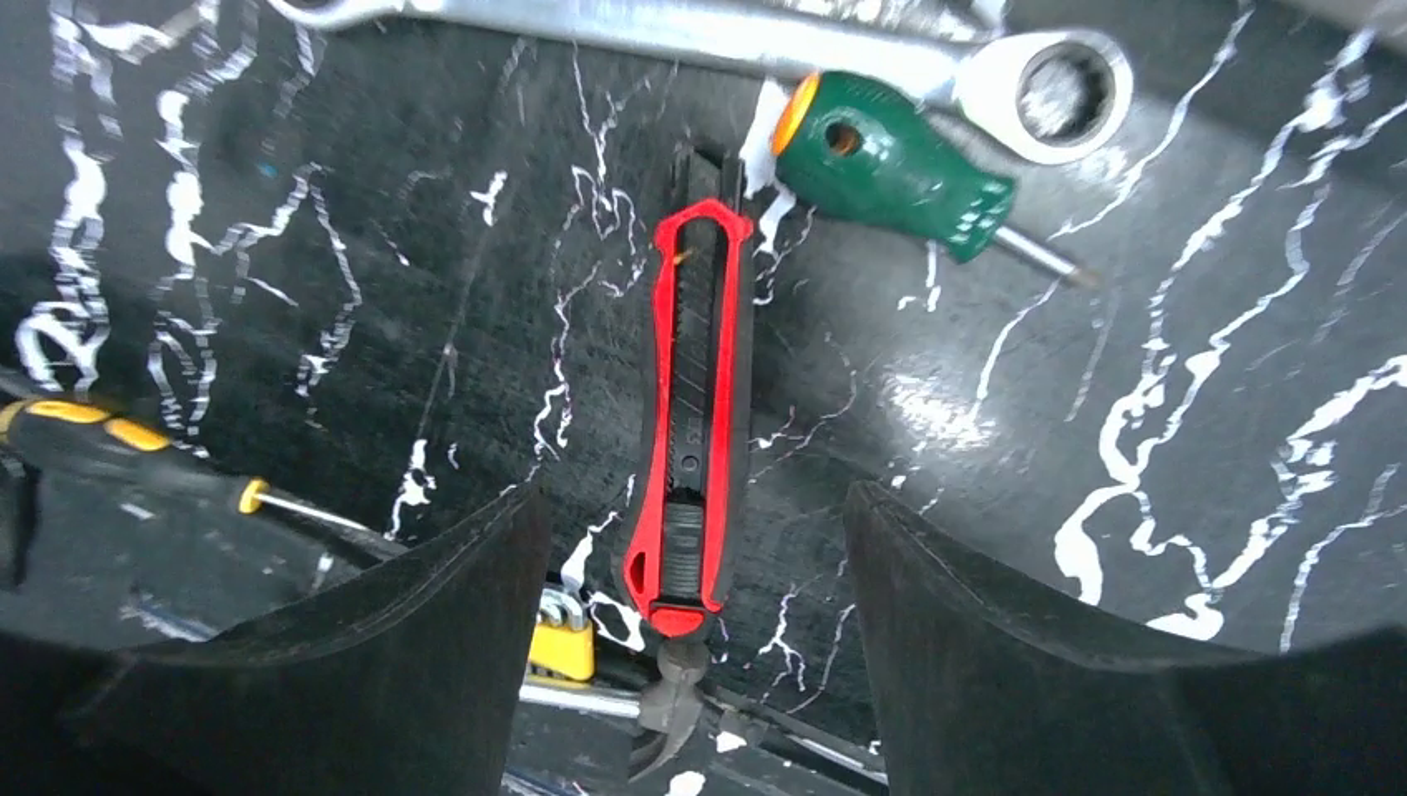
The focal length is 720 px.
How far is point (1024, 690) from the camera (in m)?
0.07
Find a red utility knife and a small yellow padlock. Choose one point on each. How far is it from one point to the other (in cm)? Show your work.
Red utility knife: at (694, 423), depth ~ 21.9 cm
Small yellow padlock: at (561, 637), depth ~ 26.0 cm
Gap across the image ~ 9.2 cm
Depth gap = 26.0 - 21.9 = 4.1 cm
Distance = sqrt(gap across the image**2 + depth gap**2) = sqrt(9.2**2 + 4.1**2) = 10.1 cm
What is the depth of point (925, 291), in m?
0.21
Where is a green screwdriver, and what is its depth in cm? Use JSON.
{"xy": [898, 166], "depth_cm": 16.9}
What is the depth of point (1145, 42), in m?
0.18
